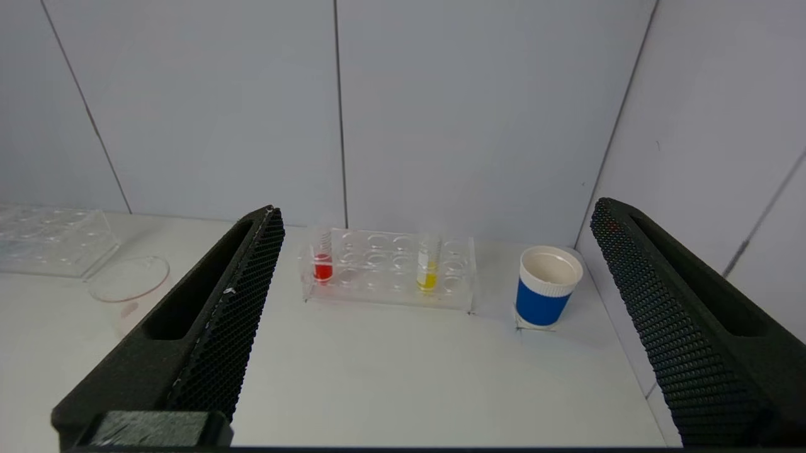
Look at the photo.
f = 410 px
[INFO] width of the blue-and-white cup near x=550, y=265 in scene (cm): 6
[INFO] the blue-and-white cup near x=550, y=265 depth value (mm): 537
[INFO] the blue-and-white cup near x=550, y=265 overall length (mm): 106
